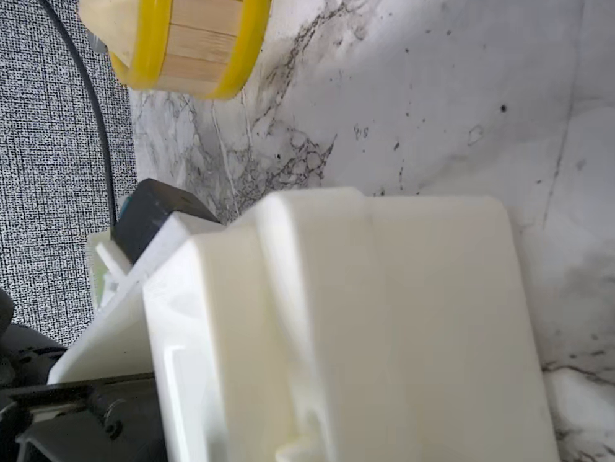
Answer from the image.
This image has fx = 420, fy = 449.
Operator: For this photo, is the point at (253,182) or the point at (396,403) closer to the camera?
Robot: point at (396,403)
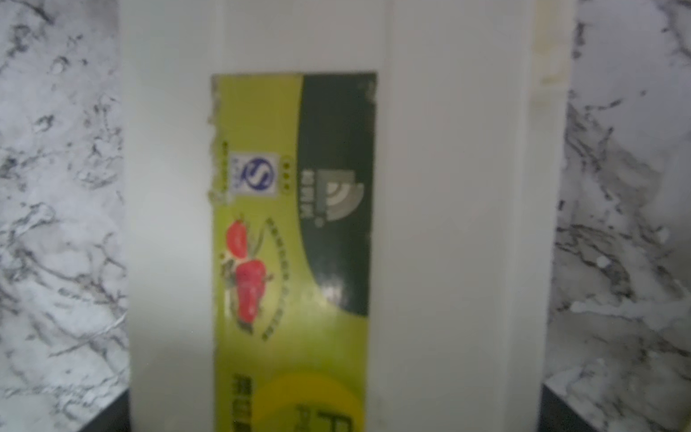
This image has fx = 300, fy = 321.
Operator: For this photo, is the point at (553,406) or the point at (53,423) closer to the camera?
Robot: point at (553,406)
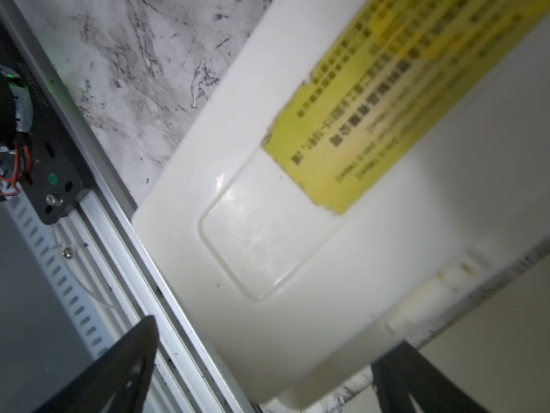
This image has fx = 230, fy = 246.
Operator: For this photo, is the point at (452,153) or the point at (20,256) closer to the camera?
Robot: point at (452,153)
